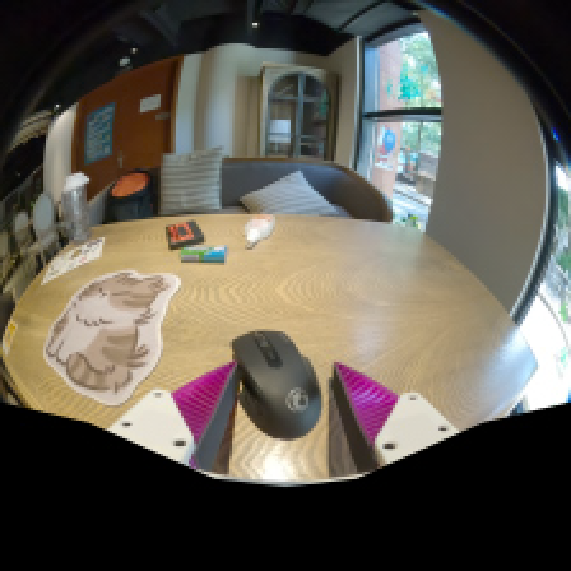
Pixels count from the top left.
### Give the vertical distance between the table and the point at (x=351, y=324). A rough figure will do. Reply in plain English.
It's 0.00 meters up.

